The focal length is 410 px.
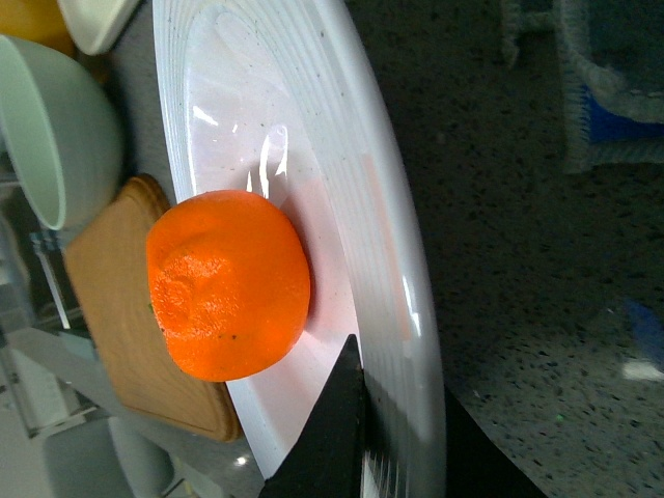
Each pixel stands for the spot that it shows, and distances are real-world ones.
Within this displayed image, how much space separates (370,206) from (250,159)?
5.06 inches

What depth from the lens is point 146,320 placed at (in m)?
0.360

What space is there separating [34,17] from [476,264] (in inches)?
15.07

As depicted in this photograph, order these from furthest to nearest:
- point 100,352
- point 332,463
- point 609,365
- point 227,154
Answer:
point 100,352 > point 227,154 > point 609,365 > point 332,463

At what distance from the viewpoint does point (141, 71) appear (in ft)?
0.892

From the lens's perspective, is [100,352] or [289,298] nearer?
[289,298]

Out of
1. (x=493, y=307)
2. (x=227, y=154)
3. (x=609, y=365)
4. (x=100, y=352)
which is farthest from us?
(x=100, y=352)

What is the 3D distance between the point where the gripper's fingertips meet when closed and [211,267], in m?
0.062

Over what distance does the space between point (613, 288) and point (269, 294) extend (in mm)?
106

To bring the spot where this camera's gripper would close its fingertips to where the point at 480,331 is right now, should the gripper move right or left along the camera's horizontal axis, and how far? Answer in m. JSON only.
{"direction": "right", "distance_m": 0.047}

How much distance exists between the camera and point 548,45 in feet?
0.362

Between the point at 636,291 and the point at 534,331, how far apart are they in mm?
33

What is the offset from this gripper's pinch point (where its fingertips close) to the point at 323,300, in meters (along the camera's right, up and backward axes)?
(-0.011, 0.005, -0.057)

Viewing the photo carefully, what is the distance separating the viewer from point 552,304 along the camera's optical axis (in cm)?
13.2

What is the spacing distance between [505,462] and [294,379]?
0.134m

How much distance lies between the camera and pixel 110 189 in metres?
0.328

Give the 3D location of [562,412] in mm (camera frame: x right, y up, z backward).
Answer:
(78, -54, -139)

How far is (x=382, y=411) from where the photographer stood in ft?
0.243

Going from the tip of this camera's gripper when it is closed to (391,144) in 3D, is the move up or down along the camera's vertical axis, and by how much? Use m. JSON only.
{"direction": "up", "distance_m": 0.038}

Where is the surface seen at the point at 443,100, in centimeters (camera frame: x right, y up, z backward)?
(3.7, 5.1, -13.6)

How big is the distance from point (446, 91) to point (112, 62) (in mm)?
273

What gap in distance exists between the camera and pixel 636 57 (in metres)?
0.091

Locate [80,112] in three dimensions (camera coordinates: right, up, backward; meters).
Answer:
(-0.174, 0.098, -0.282)

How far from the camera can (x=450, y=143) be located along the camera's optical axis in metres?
0.139

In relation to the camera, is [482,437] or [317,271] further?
[317,271]

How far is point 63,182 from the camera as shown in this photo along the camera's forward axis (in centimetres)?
28.2
